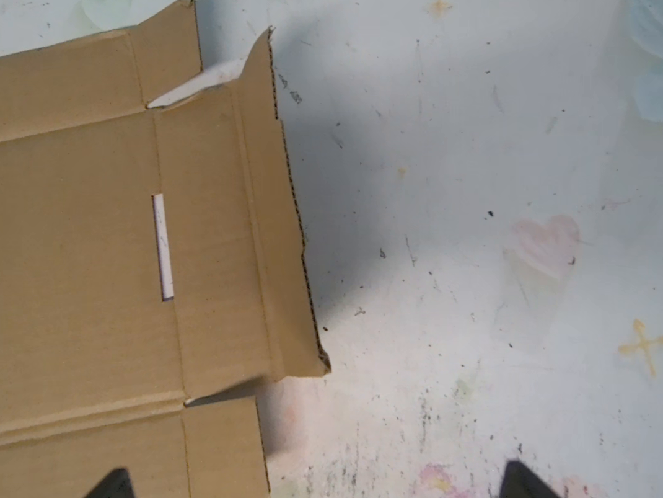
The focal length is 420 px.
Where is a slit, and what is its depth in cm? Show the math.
Position in the image: (158, 200)
Edges: (157, 194), (168, 300)
Size in pixels = sqrt((168 - 157)^2 + (300 - 194)^2) = 107 px
Real size: about 5.9 cm
Depth = focal length * real size / size in pixels = 420 * 5.9 / 107 = 23.2 cm
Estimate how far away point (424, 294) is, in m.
0.228
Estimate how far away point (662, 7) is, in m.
0.253
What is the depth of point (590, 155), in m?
0.238
